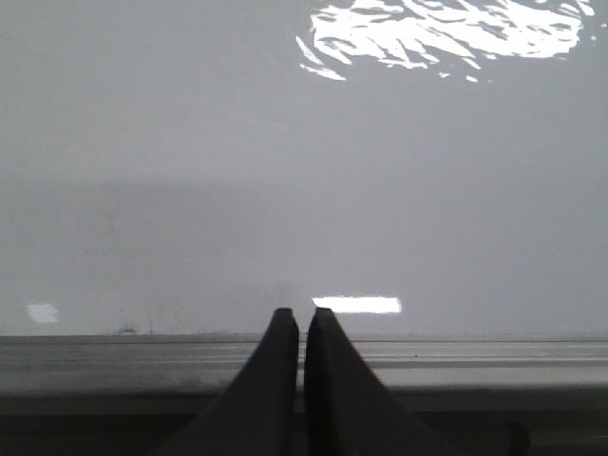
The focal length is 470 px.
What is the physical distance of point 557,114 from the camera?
0.182 metres

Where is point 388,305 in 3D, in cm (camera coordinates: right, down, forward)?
(3.1, 3.6, 17.3)

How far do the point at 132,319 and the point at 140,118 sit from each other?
7.5 centimetres

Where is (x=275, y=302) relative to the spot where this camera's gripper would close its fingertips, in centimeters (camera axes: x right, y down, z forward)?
(-1.0, 0.1, 5.6)

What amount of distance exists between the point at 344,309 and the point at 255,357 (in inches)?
3.50

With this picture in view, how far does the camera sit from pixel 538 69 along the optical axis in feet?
0.604

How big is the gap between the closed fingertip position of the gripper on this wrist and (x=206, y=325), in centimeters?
6.6

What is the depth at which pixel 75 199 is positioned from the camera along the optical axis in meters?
0.175

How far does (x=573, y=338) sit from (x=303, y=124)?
0.417 ft

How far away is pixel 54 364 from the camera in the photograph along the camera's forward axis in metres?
0.159

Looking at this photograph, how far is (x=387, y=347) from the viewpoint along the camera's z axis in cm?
17.1

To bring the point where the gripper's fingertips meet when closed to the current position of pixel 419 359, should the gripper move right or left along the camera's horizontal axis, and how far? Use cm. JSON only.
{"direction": "right", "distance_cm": 4.2}

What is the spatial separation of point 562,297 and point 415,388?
6.5 centimetres

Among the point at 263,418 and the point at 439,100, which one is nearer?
the point at 263,418

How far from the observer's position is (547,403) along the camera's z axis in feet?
0.541

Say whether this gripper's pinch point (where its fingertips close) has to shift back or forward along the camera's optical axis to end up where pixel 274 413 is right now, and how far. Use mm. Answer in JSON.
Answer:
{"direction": "back", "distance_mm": 46}

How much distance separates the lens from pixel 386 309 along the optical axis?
17.3 centimetres

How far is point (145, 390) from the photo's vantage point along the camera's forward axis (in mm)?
158

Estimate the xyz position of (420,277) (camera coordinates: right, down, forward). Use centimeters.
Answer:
(4.3, 2.6, 17.5)

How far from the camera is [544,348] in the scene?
17.3 centimetres

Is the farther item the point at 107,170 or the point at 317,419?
the point at 107,170

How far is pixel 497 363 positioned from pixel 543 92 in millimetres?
104

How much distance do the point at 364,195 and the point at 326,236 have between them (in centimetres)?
2.1

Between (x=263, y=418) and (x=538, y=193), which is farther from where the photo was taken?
(x=538, y=193)

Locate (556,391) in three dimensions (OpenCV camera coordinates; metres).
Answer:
(0.088, 0.064, 0.165)
